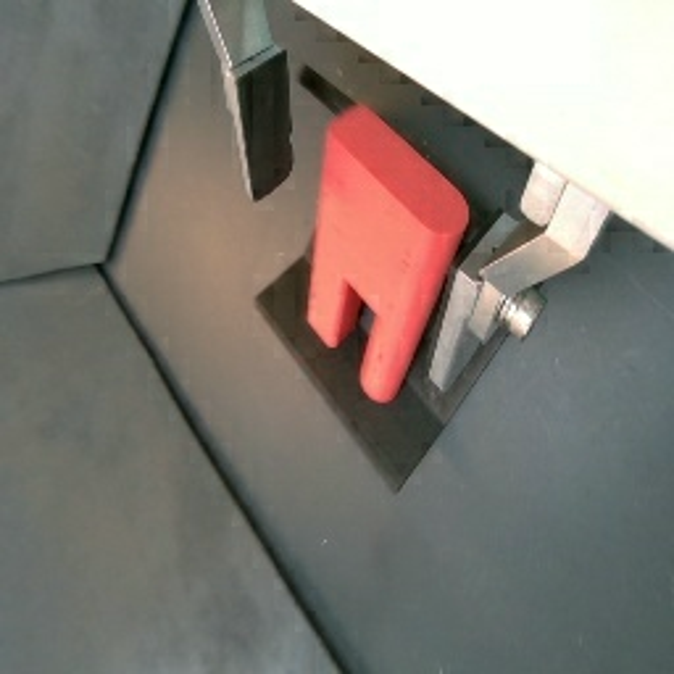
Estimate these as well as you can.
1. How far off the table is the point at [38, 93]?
6 centimeters
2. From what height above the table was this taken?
23 centimeters
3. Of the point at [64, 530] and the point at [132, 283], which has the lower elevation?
the point at [132, 283]
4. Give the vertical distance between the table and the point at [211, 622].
4 centimeters
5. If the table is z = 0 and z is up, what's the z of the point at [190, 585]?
4 centimeters
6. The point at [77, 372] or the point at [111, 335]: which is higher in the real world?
the point at [77, 372]
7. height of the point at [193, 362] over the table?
0 centimeters
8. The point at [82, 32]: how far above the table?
5 centimeters
